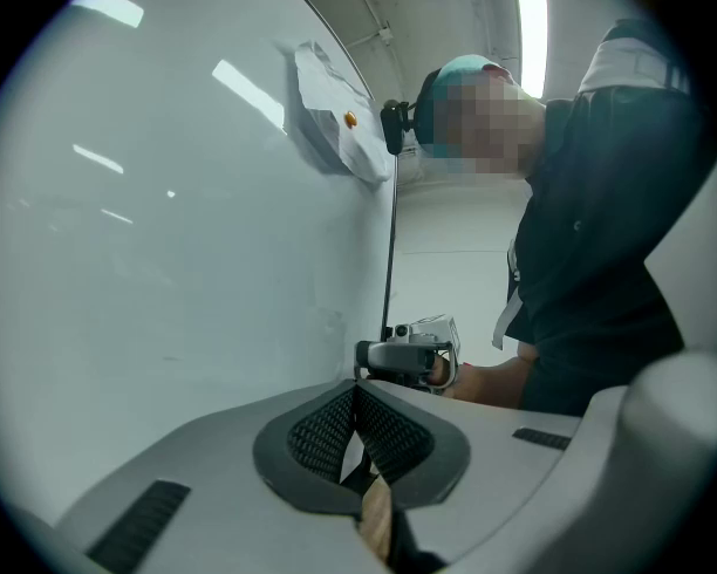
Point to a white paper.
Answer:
(336, 118)

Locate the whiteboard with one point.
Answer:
(154, 224)

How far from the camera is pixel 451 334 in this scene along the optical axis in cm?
21.5

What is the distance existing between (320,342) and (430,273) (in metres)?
1.82

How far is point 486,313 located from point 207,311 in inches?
77.07

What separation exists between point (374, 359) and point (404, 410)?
0.07m

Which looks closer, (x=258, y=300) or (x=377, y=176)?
(x=258, y=300)

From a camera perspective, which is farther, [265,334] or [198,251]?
[265,334]

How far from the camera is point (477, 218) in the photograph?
1734 mm

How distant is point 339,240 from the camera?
0.23 meters

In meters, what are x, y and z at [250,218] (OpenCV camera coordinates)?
(-0.085, -0.055, 0.122)

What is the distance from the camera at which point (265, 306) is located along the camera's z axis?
0.14 meters

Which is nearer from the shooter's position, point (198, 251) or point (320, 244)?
point (198, 251)

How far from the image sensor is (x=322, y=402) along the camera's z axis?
2.96 inches

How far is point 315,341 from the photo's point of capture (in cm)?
19.4

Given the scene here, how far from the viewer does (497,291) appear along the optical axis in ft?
4.93

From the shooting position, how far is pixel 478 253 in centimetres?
165.9

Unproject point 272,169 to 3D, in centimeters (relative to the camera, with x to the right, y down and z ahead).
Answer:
(-7.7, -10.7, 13.4)

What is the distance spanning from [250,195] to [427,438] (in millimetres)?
184
